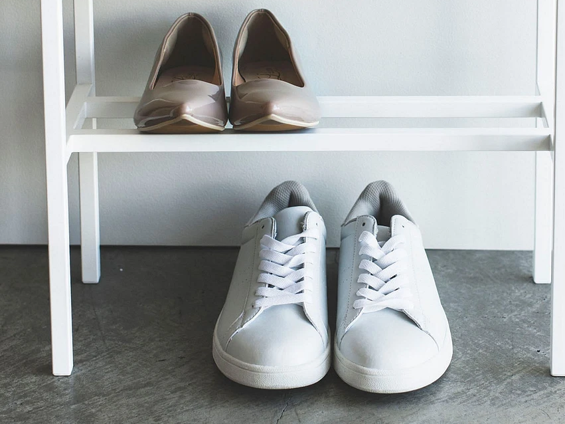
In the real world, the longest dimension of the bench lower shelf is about 445 millimetres.
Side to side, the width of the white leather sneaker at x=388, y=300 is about 94 millimetres.
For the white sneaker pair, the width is 201 millimetres.
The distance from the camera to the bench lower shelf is 1088 millimetres.
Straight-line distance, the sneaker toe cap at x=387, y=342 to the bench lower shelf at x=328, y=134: 196 millimetres.
